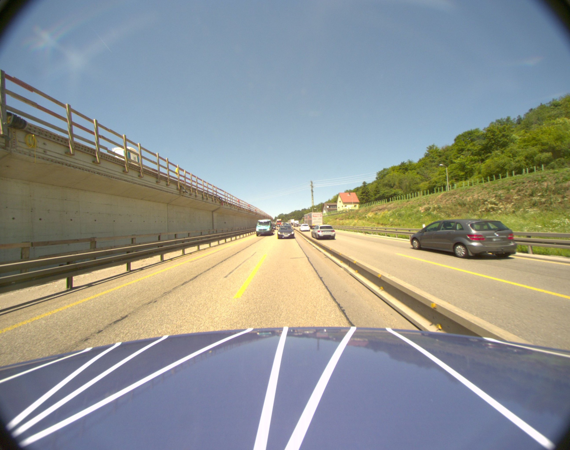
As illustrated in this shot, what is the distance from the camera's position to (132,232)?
12494 mm

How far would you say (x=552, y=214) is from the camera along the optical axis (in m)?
16.0

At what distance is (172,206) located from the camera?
672 inches

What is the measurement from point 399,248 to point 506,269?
19.3 feet

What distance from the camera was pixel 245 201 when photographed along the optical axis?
4062 centimetres

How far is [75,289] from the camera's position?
5787 mm

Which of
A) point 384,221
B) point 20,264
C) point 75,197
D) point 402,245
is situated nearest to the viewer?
point 20,264

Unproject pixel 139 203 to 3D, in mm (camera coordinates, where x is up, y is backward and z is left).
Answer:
(1599, -13290, 9699)

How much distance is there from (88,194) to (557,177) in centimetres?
3695

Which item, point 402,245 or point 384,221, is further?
point 384,221

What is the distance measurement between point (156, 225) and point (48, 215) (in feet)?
21.9

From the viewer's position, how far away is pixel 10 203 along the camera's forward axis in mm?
7046

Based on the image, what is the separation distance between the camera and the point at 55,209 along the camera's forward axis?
27.6ft

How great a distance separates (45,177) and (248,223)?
135ft

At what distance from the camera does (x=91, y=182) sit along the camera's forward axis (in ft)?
30.3

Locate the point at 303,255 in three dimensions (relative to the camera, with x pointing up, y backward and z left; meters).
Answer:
(-1.51, -10.65, -0.91)

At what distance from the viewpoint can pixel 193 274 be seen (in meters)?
7.15

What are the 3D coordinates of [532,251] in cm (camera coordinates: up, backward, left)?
(-77, -625, -767)

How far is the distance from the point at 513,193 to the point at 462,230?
22.0 metres

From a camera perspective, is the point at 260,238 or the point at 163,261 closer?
the point at 163,261

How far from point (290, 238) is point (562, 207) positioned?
22.6 metres

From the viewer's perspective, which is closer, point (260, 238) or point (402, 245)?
point (402, 245)

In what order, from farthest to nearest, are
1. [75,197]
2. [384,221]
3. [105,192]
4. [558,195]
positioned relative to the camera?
[384,221] > [558,195] > [105,192] > [75,197]
